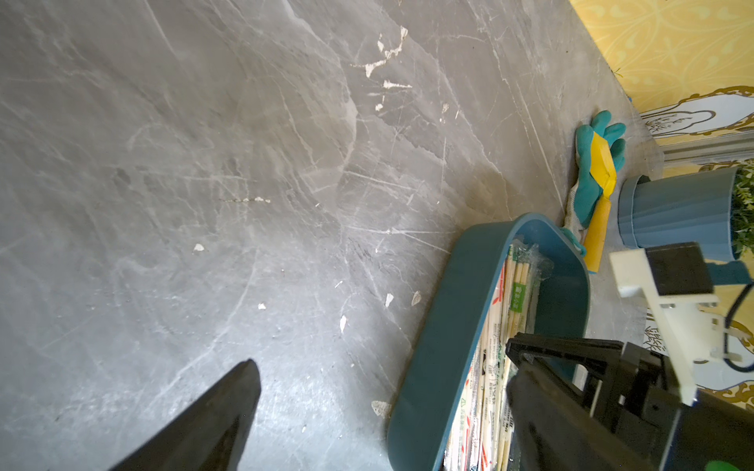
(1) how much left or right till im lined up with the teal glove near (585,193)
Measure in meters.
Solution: 0.296 right
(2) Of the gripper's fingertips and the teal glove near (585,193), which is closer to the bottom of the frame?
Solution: the gripper's fingertips
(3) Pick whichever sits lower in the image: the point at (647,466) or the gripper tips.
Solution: the point at (647,466)
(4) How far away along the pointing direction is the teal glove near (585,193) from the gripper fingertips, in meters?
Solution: 0.295
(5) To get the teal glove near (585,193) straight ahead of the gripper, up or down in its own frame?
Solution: down
